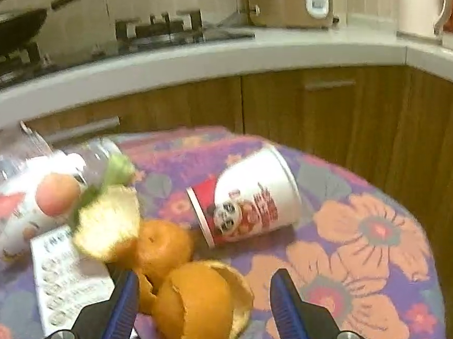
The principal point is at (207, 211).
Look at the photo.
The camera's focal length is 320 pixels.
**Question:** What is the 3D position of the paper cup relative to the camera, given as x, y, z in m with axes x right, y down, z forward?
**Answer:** [0.027, 0.000, 0.232]

